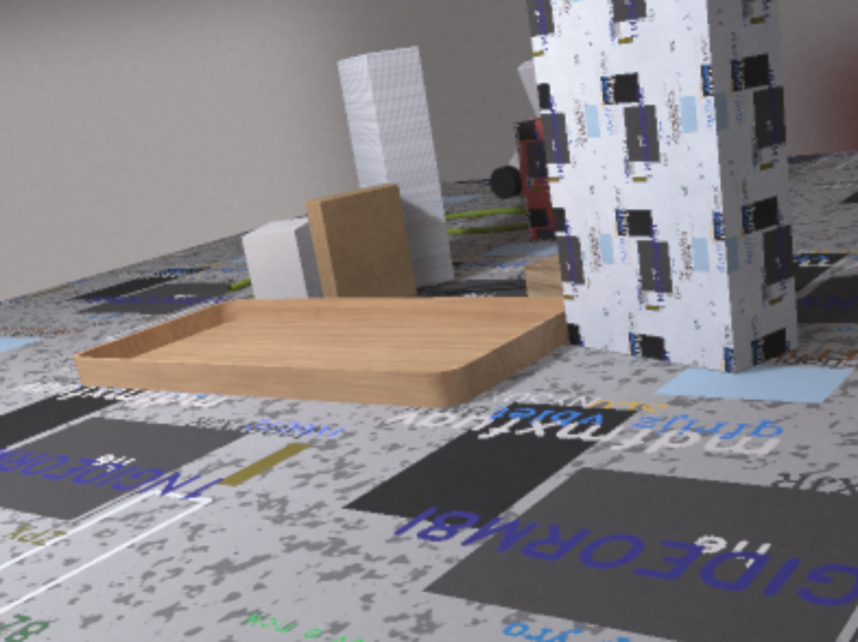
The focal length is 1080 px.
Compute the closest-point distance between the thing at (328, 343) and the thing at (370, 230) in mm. Approximately 14 millimetres
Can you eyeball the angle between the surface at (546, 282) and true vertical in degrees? Approximately 0°
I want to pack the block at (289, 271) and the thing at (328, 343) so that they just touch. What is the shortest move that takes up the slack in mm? Approximately 27 millimetres
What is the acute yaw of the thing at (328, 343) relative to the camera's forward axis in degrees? Approximately 52°
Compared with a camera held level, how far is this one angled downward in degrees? Approximately 13°
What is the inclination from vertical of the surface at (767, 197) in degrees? Approximately 0°
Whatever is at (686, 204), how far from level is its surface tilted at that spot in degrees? Approximately 90°
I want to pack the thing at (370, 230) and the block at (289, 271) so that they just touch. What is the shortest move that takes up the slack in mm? Approximately 38 millimetres
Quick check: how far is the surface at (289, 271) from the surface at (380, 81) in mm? Approximately 138 millimetres
